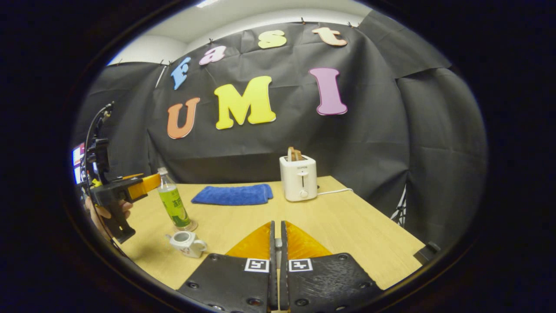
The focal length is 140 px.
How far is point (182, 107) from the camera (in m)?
0.725
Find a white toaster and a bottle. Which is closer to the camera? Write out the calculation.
White toaster: pixel (298, 171), depth ≈ 46.5 cm
Bottle: pixel (168, 192), depth ≈ 27.9 cm
Depths: 27.9 < 46.5
Answer: bottle
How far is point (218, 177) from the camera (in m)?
0.777
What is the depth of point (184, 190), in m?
0.690
